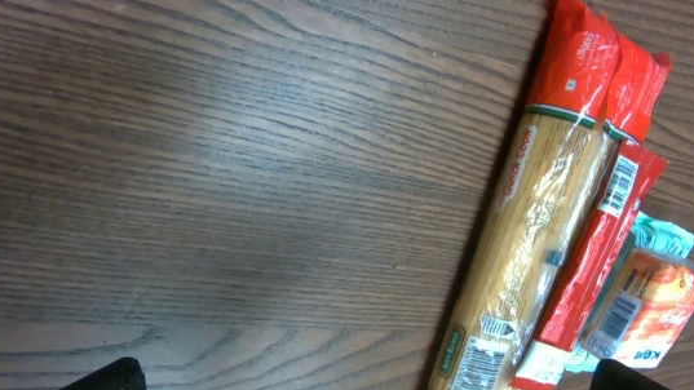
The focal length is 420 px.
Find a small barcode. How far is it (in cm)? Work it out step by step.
Location: (622, 180)
Endpoints: (609, 213), (629, 160)
Span in pixels = sqrt((629 - 609)^2 + (213 - 160)^2) = 57 px
Actual span: about 3.2 cm
Depth = focal length * actual span / span in pixels = 420 * 3.2 / 57 = 23.6 cm
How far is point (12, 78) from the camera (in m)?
0.161
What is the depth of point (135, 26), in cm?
17.1
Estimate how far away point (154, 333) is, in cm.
20.3
